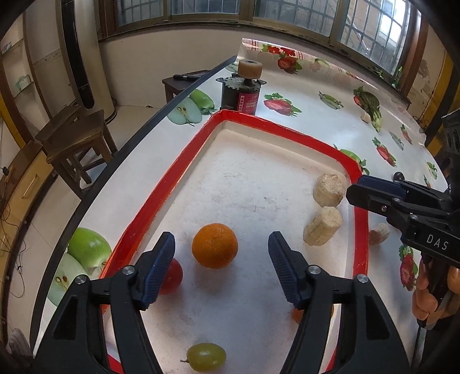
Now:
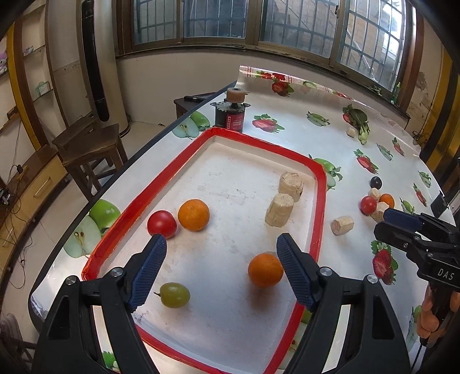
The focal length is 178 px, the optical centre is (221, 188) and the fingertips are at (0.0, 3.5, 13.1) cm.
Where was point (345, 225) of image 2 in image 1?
[383, 237]
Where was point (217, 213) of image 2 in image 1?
[245, 235]
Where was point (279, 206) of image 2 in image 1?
[329, 227]
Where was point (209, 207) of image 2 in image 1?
[234, 232]
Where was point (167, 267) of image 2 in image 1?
[188, 320]
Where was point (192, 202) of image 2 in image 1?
[211, 231]
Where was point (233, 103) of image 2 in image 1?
[246, 79]
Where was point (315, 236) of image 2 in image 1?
[360, 257]
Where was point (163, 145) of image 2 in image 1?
[158, 135]
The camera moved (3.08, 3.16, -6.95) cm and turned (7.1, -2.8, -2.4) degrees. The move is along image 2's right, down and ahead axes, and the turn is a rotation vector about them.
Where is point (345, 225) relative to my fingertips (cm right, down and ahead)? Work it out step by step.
Same point in image 1: (383, 237)
Lens distortion: too large to triangulate
Estimated depth ≈ 18.8 cm
Right of the camera ≈ 16.3 cm
Down from the camera ≈ 4.9 cm
Offset = (right, down, depth) − fingertips = (16.3, 4.9, 18.8) − (0.0, 3.5, 13.1) = (16.3, 1.4, 5.7) cm
Would closing now pinch that exact spot? no
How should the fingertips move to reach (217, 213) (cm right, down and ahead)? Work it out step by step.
Same point in image 1: (245, 235)
Lens distortion: small
Without the rotation = (245, 235) rotated by (-7.1, 2.8, 2.4) degrees = (253, 261)
Parallax in y = 261 − 213 = 48 px
Pixels from centre = 261 − 188 = 73 px
Depth = (focal length × move down − pixels from centre × move ahead) ÷ parallax = (178 × 3.16 − 73 × (-6.95)) ÷ 48 = (562.48 − (-507.35)) ÷ 48 = 1069.83 ÷ 48 = 22.3 cm
Right of the camera = (x − centre x) × depth ÷ focal length = (217 − 221) × 22.3 ÷ 178 = -0.5 cm
Down from the camera = (y − centre y) × depth ÷ focal length = (213 − 188) × 22.3 ÷ 178 = 3.1 cm
Offset = (right, down, depth) − fingertips = (-0.5, 3.1, 22.3) − (0.0, 3.5, 13.1) = (-0.5, -0.4, 9.2) cm
Would closing now pinch that exact spot? no
